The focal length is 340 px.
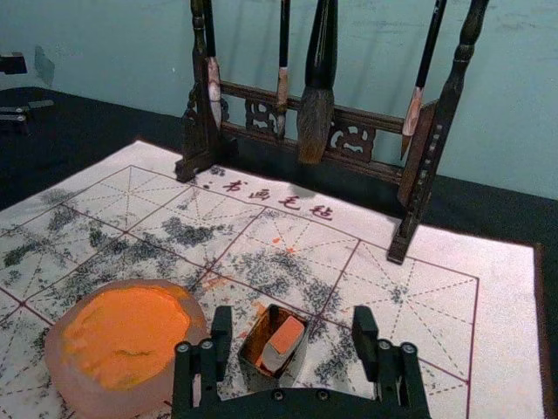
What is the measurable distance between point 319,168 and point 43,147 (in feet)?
1.250

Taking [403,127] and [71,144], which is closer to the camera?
[403,127]

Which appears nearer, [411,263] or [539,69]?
[411,263]

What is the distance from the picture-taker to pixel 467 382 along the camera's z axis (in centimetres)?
21.2

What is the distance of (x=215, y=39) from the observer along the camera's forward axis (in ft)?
1.537

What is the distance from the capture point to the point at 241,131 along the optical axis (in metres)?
0.378

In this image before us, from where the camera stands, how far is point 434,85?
14.69 inches

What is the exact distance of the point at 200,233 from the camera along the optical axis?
0.328 metres

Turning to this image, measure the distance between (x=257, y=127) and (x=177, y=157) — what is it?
13.7 centimetres

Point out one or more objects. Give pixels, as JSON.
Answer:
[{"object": "block", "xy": [284, 336]}]

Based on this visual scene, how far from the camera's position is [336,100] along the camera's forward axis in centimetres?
43.5

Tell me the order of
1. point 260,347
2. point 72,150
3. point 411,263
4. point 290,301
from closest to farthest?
point 260,347 → point 290,301 → point 411,263 → point 72,150

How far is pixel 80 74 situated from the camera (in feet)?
2.045

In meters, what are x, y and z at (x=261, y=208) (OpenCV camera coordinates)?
(-0.015, -0.002, 0.356)

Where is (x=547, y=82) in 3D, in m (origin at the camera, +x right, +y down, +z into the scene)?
(0.262, -0.123, 0.329)

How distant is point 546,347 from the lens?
231 mm

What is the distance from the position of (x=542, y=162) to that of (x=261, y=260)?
0.318 meters

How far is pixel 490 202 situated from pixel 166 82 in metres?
0.484
